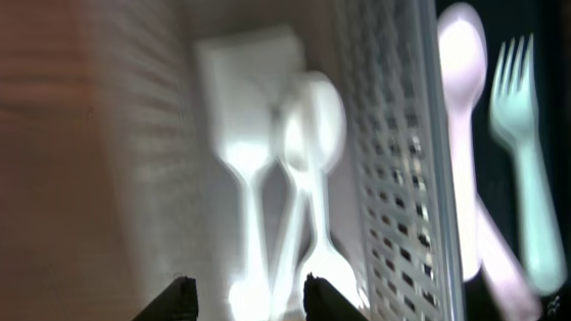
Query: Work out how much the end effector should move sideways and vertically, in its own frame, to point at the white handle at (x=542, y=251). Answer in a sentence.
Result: The alignment correction needed for the white handle at (x=542, y=251) in the gripper frame is 7.8 inches to the right and 2.7 inches down.
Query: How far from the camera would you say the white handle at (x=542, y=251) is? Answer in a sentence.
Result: The depth is 8.6 inches.
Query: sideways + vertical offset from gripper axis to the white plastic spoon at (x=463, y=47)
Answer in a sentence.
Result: The gripper should go 5.4 inches to the right and 2.1 inches up.
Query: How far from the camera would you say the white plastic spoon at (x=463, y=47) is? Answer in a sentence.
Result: The depth is 8.1 inches.
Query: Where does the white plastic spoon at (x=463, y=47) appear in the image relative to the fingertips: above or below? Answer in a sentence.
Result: In the image, the white plastic spoon at (x=463, y=47) is above the fingertips.
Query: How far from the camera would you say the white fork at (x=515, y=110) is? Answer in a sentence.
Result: The depth is 8.3 inches.
